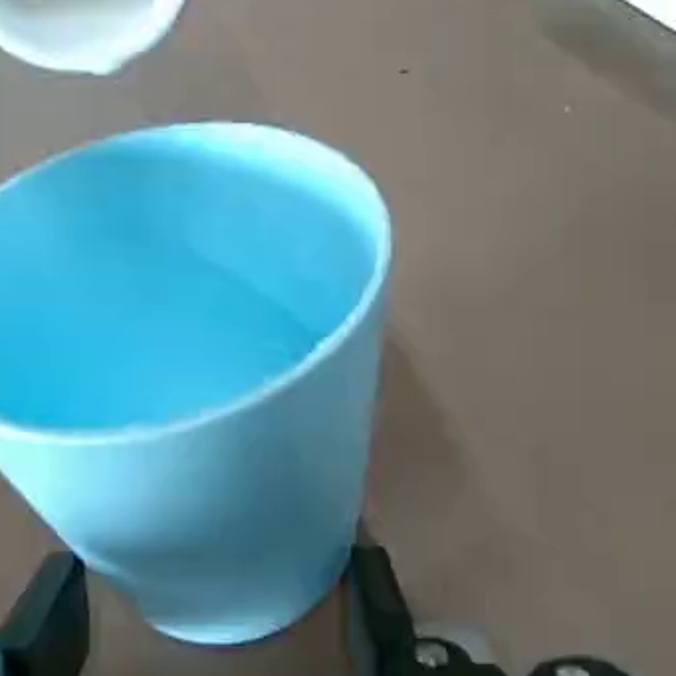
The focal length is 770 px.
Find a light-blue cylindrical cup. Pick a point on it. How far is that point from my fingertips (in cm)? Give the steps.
Where the fingertips would meet: at (224, 577), depth: about 15.6 cm
Light-blue cylindrical cup: at (147, 324), depth: about 15.0 cm
Ahead = object depth - fingertip depth = 15.0 - 15.6 = -0.6 cm
Right of the fingertips: about -1.5 cm
Down from the fingertips: about -5.2 cm
Distance = sqrt(ahead^2 + right^2 + down^2) = sqrt((-0.6)^2 + (-1.5)^2 + (-5.2)^2) = 5.4 cm
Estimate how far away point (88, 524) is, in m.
0.111
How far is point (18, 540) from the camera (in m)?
0.184
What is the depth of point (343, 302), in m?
0.135
